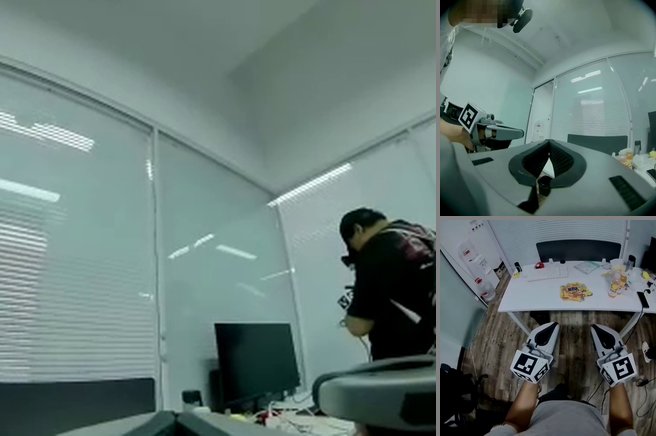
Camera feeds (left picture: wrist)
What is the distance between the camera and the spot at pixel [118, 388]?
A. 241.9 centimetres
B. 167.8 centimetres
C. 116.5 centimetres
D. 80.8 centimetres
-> D. 80.8 centimetres
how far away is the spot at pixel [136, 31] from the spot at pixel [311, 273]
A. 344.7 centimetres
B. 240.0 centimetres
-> B. 240.0 centimetres
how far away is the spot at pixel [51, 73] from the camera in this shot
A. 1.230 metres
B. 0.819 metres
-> A. 1.230 metres
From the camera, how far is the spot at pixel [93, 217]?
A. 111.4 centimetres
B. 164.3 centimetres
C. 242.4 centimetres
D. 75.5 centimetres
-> A. 111.4 centimetres
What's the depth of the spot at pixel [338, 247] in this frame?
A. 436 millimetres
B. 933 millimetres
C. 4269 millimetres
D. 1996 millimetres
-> D. 1996 millimetres
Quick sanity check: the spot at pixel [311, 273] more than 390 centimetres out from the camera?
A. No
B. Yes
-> A. No
